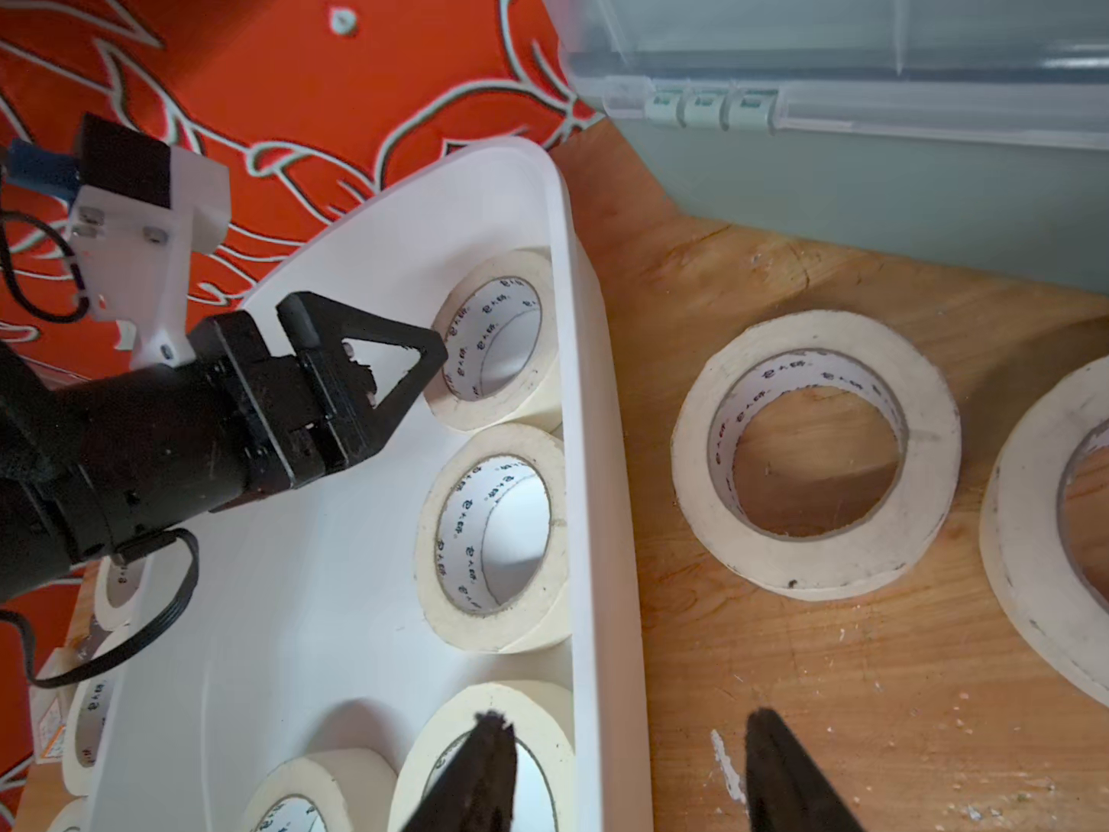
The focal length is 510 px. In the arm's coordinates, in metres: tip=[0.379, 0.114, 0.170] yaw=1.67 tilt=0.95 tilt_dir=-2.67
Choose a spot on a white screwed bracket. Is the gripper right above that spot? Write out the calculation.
White screwed bracket: pixel (146, 215)
Spot straight below the gripper: (793, 704)
Gap right in the picture ≈ -0.218 m
Gap up in the picture ≈ 0.183 m
Picture right, in the arm's axes = (cos(yaw), sin(yaw)) = (cos(1.67), sin(1.67)) = (-0.099, 0.995)
Picture up, in the arm's axes = (-sin(yaw), cos(yaw)) = (-0.995, -0.099)
Move = gap right × picture right + gap up × picture up = -0.218 × (-0.099, 0.995) + 0.183 × (-0.995, -0.099) = (-0.161, -0.235) m
Goal = tip + move = (0.379, 0.114) + (-0.161, -0.235) = (0.218, -0.121) m
Length of the move = √((-0.161)² + (-0.235)²) = 0.285 m
Lined up (within 0.02 m)? 0.285 ≥ 0.02, so no
